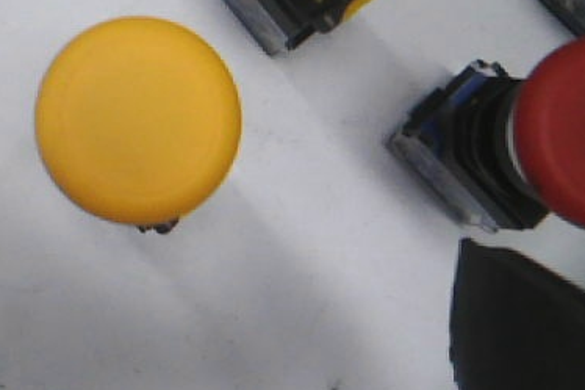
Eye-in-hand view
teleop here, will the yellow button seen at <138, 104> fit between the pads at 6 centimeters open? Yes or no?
yes
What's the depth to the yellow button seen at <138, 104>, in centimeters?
14.0 centimeters
